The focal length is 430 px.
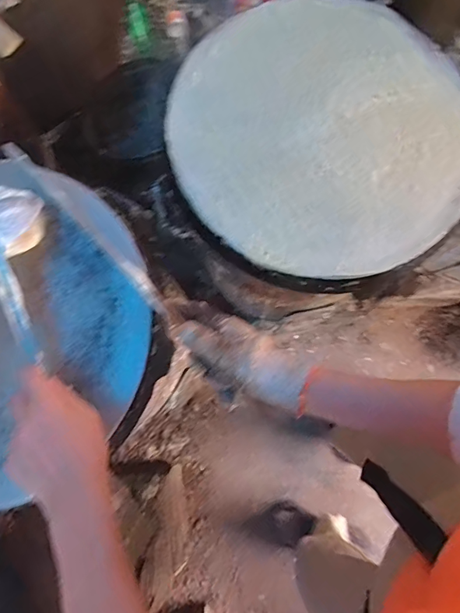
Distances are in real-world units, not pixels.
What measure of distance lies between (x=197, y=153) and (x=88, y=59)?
0.890 metres

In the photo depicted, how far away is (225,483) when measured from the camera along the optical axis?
4.167 ft

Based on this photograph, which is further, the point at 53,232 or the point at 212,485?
the point at 212,485

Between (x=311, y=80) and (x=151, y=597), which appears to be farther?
(x=151, y=597)

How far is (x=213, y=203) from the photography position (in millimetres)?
488

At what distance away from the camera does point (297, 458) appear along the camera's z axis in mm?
1258

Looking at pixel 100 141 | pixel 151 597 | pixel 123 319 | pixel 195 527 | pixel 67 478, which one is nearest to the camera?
pixel 67 478

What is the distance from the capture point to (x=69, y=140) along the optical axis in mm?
1134

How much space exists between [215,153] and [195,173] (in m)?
0.035

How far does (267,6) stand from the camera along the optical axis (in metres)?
0.534

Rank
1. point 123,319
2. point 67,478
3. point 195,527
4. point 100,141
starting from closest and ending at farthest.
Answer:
point 67,478
point 123,319
point 100,141
point 195,527

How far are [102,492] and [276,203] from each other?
0.337 meters

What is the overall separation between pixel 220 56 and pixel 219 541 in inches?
47.29

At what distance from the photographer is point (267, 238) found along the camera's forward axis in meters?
0.487

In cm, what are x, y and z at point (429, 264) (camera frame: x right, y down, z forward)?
(43.8, -9.4, 94.2)

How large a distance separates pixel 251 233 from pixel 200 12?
1.294 metres

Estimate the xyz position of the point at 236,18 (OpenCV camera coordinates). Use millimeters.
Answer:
(8, -367, 529)

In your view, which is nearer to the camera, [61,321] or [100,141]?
[61,321]

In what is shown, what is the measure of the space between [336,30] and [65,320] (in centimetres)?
48.5

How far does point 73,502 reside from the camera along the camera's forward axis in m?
0.372

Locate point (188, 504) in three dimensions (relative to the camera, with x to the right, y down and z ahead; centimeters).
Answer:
(-11.5, 54.4, 124.6)

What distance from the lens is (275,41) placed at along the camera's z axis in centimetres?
52.3

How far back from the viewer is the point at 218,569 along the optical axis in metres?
1.241
